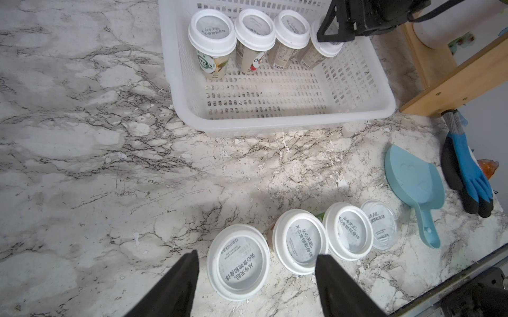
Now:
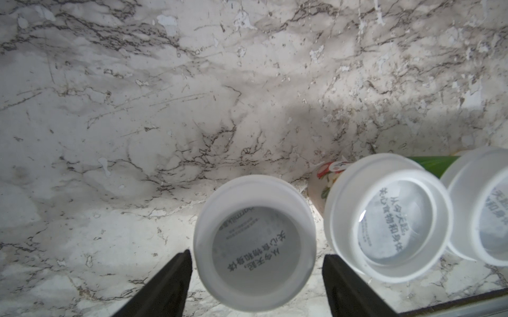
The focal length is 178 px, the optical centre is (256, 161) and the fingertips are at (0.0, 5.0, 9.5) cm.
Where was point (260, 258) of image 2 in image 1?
[242, 270]
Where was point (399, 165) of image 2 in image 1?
[298, 212]
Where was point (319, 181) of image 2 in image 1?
[271, 232]
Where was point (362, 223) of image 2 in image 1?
[291, 243]
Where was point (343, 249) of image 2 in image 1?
[283, 258]
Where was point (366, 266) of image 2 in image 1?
[295, 264]
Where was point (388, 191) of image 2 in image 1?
[300, 226]
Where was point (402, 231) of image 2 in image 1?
[310, 246]
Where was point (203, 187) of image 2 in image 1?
[201, 246]
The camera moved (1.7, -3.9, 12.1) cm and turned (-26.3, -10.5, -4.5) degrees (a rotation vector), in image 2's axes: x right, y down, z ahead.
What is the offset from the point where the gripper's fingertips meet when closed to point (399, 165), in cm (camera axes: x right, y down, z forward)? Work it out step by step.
Same point in image 1: (298, 212)
Lens distortion: small
Without the rotation = (298, 212) rotated by (26.3, 10.5, 4.5) degrees = (332, 134)
Shift in x = 332 - 399 = -67 px
Pixels from centre = 332 - 256 = 76 px
Depth = (focal length * move right - pixels from centre * move ahead) / shift = (178 * 1.7 - 76 * 12.1) / (-67) = (302.6 - 919.6) / (-67) = -617 / (-67) = 9.2 cm
Right of the camera = (x - centre x) * depth / focal length = (399 - 256) * 9.2 / 178 = 7.4 cm
Down from the camera = (y - centre y) * depth / focal length = (165 - 161) * 9.2 / 178 = 0.2 cm
Offset = (right, down, depth) - fingertips = (7.4, 0.2, 9.2) - (0.0, 5.0, 9.5) = (7.4, -4.8, -0.3) cm
Between the fingers? no
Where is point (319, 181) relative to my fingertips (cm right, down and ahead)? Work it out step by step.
Same point in image 1: (271, 232)
Lens distortion: small, but non-square pixels can throw off triangulation
Depth by eye ~ 14.3 cm
Right of the camera = (x - centre x) * depth / focal length = (319 - 256) * 14.3 / 178 = 5.1 cm
Down from the camera = (y - centre y) * depth / focal length = (181 - 161) * 14.3 / 178 = 1.6 cm
Offset = (right, down, depth) - fingertips = (5.1, 1.6, 14.3) - (0.0, 5.0, 9.5) = (5.1, -3.4, 4.8) cm
Between the fingers? no
